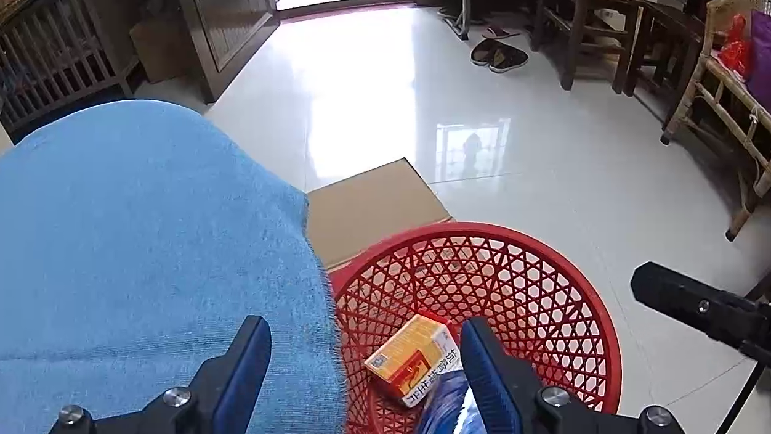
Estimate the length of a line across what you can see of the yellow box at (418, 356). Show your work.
Physical size ≈ 7.6 cm
Endpoints: (382, 387), (449, 331)
Apparent size = √((449 - 382)² + (387 - 331)²) = 87 px
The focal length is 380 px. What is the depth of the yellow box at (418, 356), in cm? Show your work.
Depth = focal length · physical size / apparent size = 380 · 7.6 / 87 = 33.2 cm
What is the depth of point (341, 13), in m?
2.15
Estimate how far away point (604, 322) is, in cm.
23.3
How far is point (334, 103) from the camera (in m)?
1.46
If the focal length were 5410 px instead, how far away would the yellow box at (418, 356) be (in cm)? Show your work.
Depth = focal length · physical size / apparent size = 5410 · 7.6 / 87 = 472.6 cm
